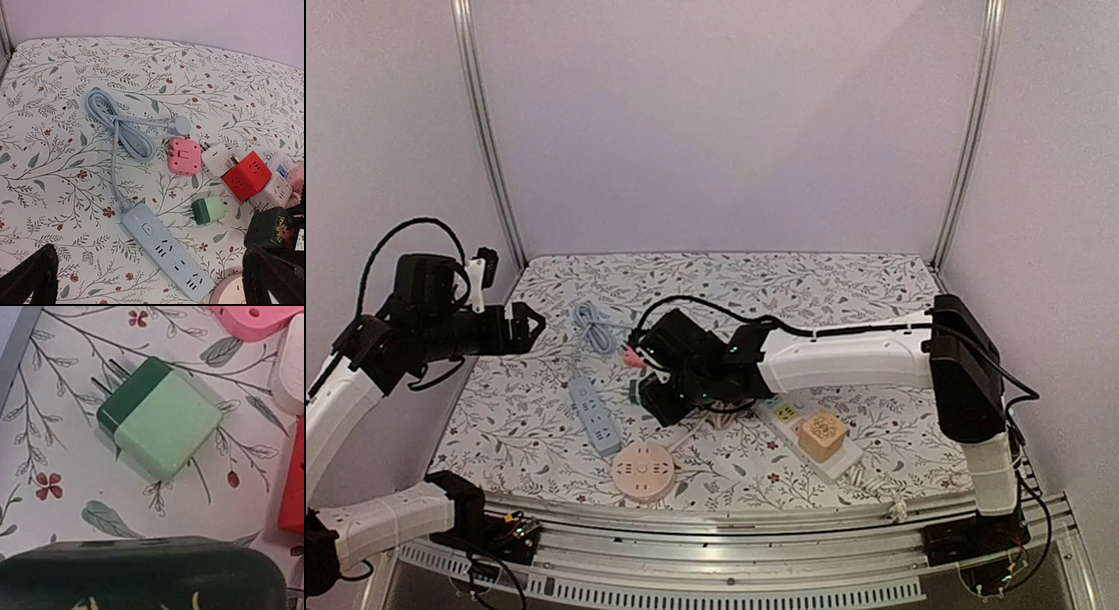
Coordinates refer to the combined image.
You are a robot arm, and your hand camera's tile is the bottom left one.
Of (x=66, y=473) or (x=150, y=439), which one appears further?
(x=66, y=473)

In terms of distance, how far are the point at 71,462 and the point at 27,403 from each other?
0.133 feet

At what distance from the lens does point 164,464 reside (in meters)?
0.167

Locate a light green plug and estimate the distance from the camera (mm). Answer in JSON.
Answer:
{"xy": [162, 419], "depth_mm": 169}

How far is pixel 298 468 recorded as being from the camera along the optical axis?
17.4 cm

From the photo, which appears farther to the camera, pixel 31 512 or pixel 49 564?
pixel 31 512

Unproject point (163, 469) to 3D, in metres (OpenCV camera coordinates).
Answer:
(0.005, 0.005, 0.168)

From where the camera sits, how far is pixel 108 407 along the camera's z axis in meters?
0.169

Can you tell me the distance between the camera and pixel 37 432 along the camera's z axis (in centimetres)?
19.3

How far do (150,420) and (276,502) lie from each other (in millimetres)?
77

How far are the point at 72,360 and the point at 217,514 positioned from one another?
4.32 inches

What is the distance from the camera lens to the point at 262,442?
19.6cm

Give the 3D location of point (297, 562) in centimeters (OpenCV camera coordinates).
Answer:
(7.3, 5.3, 18.4)

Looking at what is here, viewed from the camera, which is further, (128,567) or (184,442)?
(184,442)

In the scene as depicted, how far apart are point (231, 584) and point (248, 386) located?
0.512 ft

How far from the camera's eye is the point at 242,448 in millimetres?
195

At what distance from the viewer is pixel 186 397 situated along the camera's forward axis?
172mm

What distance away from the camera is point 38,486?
187mm
